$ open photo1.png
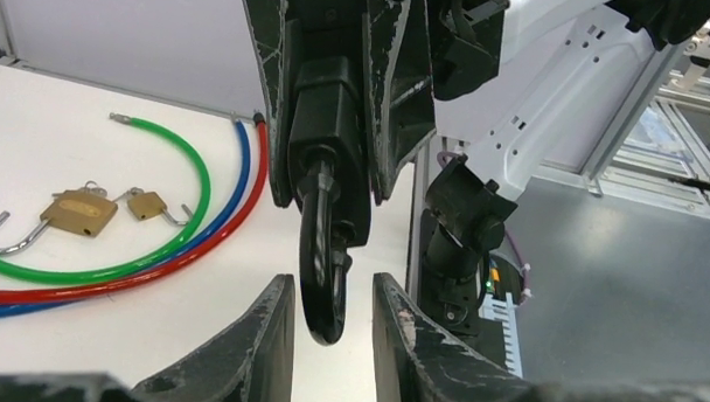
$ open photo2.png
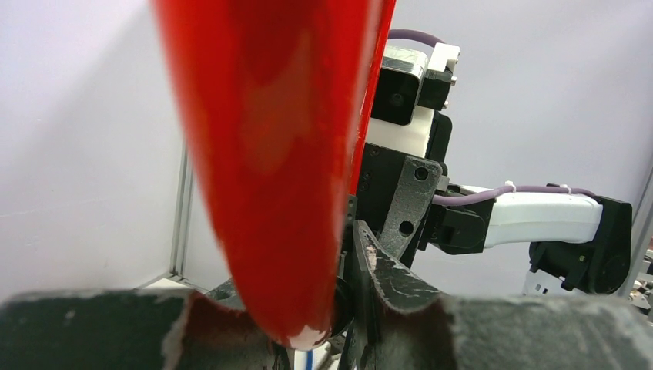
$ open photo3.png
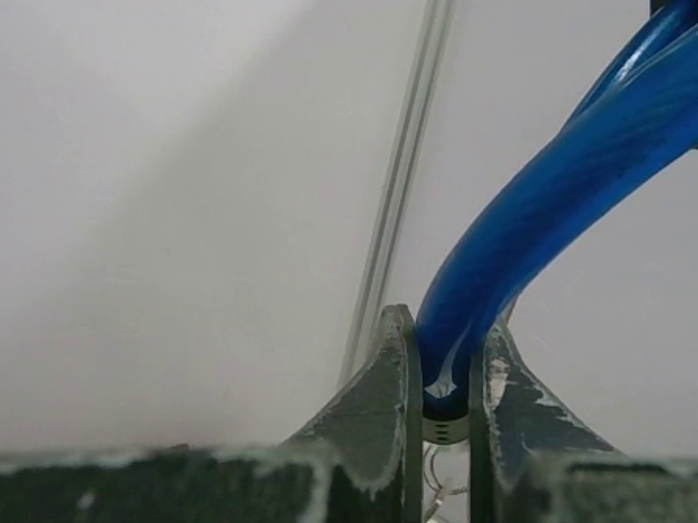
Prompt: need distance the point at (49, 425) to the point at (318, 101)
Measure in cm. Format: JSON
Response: {"answer_cm": 46.1}

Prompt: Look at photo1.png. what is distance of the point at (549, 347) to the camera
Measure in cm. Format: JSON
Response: {"answer_cm": 57.3}

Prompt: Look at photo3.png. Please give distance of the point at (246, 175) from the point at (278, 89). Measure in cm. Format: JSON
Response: {"answer_cm": 10.7}

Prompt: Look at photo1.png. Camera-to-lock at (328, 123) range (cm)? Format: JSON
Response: {"answer_cm": 16.1}

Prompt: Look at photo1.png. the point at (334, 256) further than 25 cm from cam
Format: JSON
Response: {"answer": false}

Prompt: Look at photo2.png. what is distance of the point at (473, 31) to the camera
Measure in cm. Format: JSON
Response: {"answer_cm": 68.7}

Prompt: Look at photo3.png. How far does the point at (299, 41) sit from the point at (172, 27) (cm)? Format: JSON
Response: {"answer_cm": 16.1}

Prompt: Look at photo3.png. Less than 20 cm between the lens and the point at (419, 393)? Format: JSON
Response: {"answer": true}

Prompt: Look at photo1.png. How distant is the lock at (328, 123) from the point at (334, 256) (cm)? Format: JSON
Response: {"answer_cm": 4.2}

